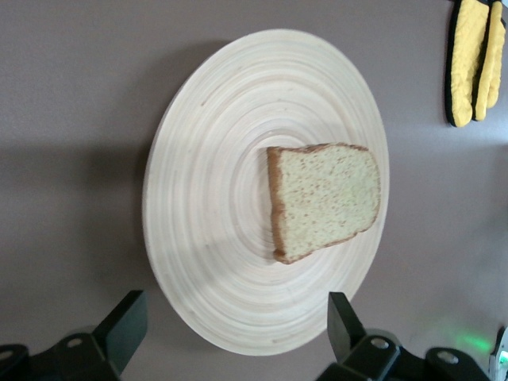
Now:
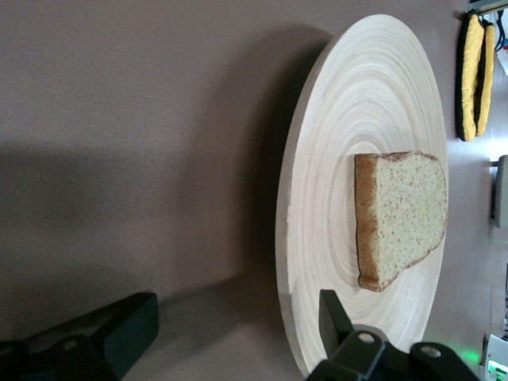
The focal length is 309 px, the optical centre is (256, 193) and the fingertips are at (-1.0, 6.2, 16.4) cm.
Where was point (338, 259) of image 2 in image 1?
[246, 235]
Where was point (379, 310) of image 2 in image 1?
[300, 281]
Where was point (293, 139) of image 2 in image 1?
[155, 142]
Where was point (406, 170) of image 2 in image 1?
[323, 160]
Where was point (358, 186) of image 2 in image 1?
[270, 174]
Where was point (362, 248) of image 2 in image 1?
[274, 226]
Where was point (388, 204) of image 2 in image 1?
[299, 190]
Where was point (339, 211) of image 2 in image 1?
[247, 195]
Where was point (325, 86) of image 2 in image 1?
[204, 96]
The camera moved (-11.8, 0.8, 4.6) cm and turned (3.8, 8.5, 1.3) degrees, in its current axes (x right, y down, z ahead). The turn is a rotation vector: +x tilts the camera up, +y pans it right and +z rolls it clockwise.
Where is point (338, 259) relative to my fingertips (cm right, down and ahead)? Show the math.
Match in image 1: (246, 235)
Lens distortion: small
Corrected for the turn = (246, 235) rotated by (-3.8, -8.5, -1.3) degrees = (200, 258)
Disparity in x = 200 - 338 = -138 px
Pixels from centre = 200 - 256 = -56 px
Depth = (focal length * move right - pixels from centre * move ahead) / disparity = (309 * (-11.8) - (-56) * 4.6) / (-138) = (-3646.2 - (-257.6)) / (-138) = -3388.6 / (-138) = 24.6 cm
Right of the camera = (x - centre x) * depth / focal length = (338 - 256) * 24.6 / 309 = 6.5 cm
Down from the camera = (y - centre y) * depth / focal length = (259 - 193) * 24.6 / 309 = 5.3 cm
From the fingertips = (right, down, depth) - fingertips = (6.5, 5.3, 24.6) - (-1.0, 6.2, 16.4) = (7.5, -0.9, 8.2) cm
Would closing now pinch that exact spot? no
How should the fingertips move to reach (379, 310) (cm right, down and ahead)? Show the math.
Match in image 1: (300, 281)
Lens distortion: small
Corrected for the turn = (300, 281) rotated by (-3.8, -8.5, -1.3) degrees = (257, 302)
Disparity in x = 257 - 379 = -122 px
Pixels from centre = 257 - 256 = 1 px
Depth = (focal length * move right - pixels from centre * move ahead) / disparity = (309 * (-11.8) - 1 * 4.6) / (-122) = (-3646.2 - 4.6) / (-122) = -3650.8 / (-122) = 29.9 cm
Right of the camera ~ 12.1 cm
Down from the camera ~ 11.4 cm
From the fingertips = (right, down, depth) - fingertips = (12.1, 11.4, 29.9) - (-1.0, 6.2, 16.4) = (13.1, 5.2, 13.5) cm
Would closing now pinch that exact spot? no
